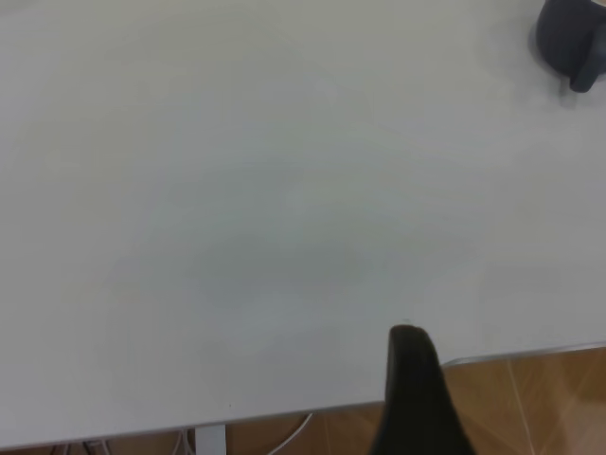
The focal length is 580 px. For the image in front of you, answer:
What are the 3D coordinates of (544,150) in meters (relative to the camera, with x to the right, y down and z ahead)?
(0.209, -0.075, 0.520)

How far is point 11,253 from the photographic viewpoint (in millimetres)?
496

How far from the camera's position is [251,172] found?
522 mm

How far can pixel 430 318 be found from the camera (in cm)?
45.7

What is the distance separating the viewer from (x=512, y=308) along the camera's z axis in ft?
1.50

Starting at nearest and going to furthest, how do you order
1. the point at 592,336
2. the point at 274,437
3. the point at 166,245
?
1. the point at 592,336
2. the point at 166,245
3. the point at 274,437

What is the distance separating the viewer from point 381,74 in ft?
1.85

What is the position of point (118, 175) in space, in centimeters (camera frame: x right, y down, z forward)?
(-17.2, -5.3, 52.6)

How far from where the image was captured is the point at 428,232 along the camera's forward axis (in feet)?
1.60

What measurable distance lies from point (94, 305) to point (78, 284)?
24 mm

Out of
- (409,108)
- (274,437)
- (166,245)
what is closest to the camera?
(166,245)

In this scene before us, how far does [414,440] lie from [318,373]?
0.36m

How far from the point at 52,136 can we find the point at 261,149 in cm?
19.7

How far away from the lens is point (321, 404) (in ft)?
1.42

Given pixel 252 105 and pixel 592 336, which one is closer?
pixel 592 336

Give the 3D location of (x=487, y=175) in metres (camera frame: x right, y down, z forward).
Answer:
(0.156, -0.051, 0.511)

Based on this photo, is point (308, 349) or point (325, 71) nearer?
point (308, 349)

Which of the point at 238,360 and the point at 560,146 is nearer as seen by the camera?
the point at 238,360

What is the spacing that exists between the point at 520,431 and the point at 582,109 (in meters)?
0.79

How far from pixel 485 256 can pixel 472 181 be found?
2.82 inches

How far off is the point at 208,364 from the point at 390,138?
25.6 centimetres

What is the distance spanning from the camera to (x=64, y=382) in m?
0.45

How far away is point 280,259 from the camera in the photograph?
484 mm
